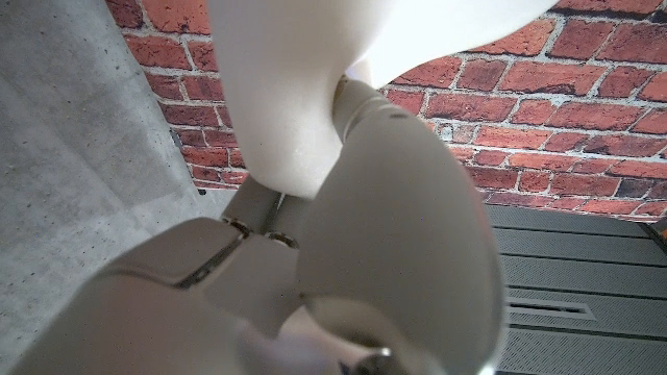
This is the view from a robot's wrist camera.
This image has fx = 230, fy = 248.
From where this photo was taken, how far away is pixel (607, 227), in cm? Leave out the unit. 157.2
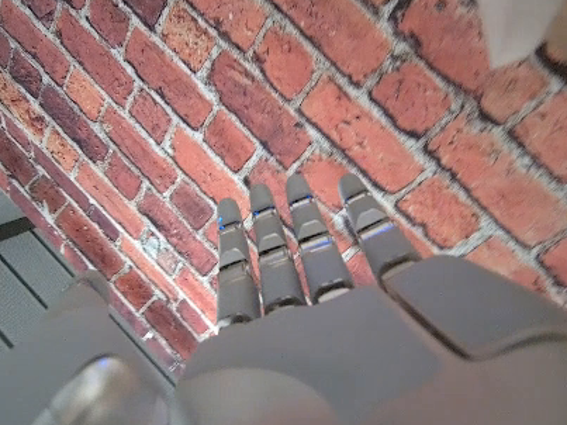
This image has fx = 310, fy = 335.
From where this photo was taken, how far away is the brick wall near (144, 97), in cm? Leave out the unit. 53.0
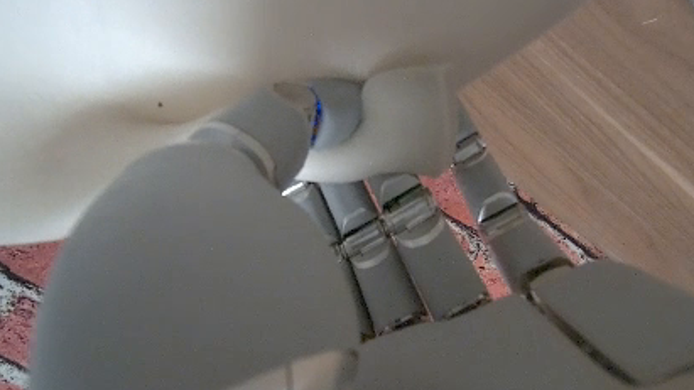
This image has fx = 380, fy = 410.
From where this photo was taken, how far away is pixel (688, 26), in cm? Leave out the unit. 21.0
